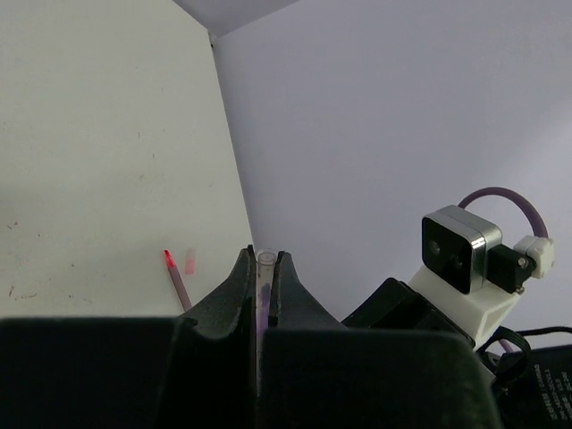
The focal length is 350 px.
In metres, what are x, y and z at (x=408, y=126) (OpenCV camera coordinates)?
(0.252, -0.183, 0.706)

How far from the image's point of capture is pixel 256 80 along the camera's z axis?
814mm

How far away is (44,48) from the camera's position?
1.258 ft

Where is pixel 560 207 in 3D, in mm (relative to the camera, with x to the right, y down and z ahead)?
(500, -16, 626)

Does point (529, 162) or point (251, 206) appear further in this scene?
point (251, 206)

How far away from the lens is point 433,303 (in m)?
0.219

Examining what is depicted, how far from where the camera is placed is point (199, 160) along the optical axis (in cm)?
63.6

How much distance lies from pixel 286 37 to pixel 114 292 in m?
0.654

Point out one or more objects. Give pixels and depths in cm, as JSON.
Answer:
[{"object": "red-tipped pen", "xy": [176, 279], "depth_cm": 50.4}, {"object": "pinkish cap", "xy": [189, 261], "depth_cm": 54.5}]

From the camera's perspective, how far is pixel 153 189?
50.1cm

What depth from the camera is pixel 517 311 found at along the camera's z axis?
65.8 centimetres

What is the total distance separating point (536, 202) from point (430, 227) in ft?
1.852

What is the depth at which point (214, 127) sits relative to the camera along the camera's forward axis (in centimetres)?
71.4

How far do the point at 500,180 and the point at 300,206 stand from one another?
399mm

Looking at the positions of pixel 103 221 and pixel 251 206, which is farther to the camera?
pixel 251 206

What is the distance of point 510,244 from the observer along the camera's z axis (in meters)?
0.659

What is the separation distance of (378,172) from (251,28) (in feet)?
1.482

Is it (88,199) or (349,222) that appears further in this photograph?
(349,222)
